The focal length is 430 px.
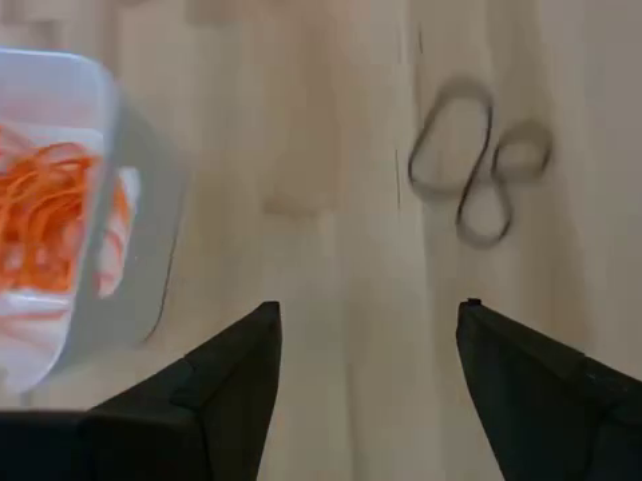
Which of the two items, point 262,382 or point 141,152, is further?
point 141,152

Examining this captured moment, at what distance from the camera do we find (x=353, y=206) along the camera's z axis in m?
0.239

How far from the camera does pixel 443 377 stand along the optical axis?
0.220 metres

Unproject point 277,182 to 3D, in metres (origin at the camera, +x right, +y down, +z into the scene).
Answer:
(-0.025, -0.033, 0.247)

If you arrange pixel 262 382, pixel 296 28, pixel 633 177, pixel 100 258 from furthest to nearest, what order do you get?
1. pixel 296 28
2. pixel 633 177
3. pixel 100 258
4. pixel 262 382

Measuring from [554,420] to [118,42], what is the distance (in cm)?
30.9

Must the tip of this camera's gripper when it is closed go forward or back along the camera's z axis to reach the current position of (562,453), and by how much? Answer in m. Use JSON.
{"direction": "back", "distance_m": 0.044}

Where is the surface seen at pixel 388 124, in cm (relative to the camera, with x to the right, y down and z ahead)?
(3.8, -6.5, 24.2)

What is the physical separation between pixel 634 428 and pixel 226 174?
0.230 metres

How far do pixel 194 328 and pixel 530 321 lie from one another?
180mm

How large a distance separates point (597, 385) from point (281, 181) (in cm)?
20.3

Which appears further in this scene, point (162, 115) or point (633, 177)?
point (162, 115)

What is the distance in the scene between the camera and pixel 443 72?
0.241m

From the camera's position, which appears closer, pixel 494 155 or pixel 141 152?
pixel 141 152

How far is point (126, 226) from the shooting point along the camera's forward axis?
0.196 meters

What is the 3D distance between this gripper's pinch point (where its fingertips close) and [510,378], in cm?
3.8

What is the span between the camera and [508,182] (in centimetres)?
22.7

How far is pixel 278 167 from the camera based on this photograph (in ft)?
0.815

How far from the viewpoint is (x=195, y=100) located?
10.33 inches

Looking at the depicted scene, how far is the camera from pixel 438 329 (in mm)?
223

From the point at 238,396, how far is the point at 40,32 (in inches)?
12.50

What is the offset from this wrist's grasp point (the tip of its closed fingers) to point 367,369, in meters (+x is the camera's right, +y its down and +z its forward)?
(0.012, 0.048, 0.117)

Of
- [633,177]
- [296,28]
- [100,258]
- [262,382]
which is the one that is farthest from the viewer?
[296,28]

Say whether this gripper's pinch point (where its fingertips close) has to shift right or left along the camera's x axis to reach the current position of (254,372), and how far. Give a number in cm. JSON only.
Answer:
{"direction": "left", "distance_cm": 2.5}

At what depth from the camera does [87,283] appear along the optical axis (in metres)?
0.173

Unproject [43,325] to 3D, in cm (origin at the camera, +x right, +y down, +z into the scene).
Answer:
(-15.8, 4.8, 24.8)

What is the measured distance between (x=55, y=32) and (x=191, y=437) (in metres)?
0.321
